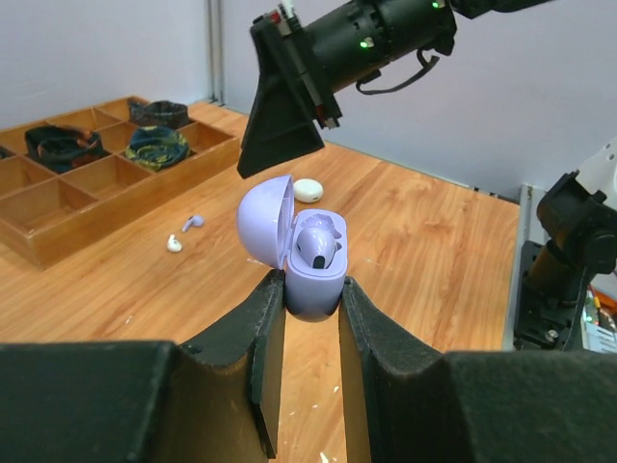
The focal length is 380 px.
In terms of distance to the camera, between the point at (365, 249) and the point at (285, 56) the larger belongs to the point at (365, 249).
In this photo, of the point at (63, 337) and the point at (124, 227), the more distant one is the point at (124, 227).
Of the point at (111, 112) and the point at (117, 327), the one in front from the camera's view is the point at (117, 327).
In camera coordinates, the point at (77, 216) has a depth of 42.3 cm.
The distance from the point at (63, 337) to the point at (124, 227) is 17.2 cm.
The estimated distance from the point at (117, 327) to the point at (285, 56) is 29.8 cm.
The vector from the point at (365, 249) to the point at (77, 216) has a length of 35.2 cm.
